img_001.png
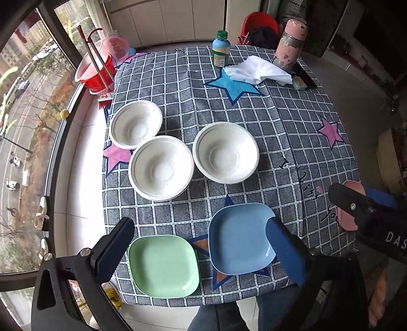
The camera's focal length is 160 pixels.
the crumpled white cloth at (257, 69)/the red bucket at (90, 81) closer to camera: The crumpled white cloth
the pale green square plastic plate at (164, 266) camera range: 288mm
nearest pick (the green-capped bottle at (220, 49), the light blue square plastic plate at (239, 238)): The light blue square plastic plate
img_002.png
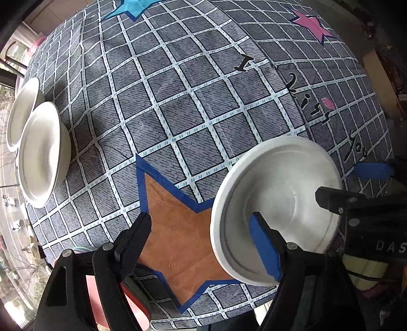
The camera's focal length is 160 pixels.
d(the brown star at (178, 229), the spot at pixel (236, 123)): 132mm
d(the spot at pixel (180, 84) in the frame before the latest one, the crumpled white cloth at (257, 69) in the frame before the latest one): 244mm
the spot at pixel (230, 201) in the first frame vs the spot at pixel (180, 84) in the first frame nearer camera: The spot at pixel (230, 201) in the first frame
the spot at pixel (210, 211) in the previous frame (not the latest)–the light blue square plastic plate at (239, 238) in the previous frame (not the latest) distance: 83mm
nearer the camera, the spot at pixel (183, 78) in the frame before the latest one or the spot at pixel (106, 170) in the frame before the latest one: The spot at pixel (106, 170) in the frame before the latest one
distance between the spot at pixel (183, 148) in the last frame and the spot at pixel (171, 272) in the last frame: 149mm
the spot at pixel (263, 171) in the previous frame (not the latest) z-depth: 344mm
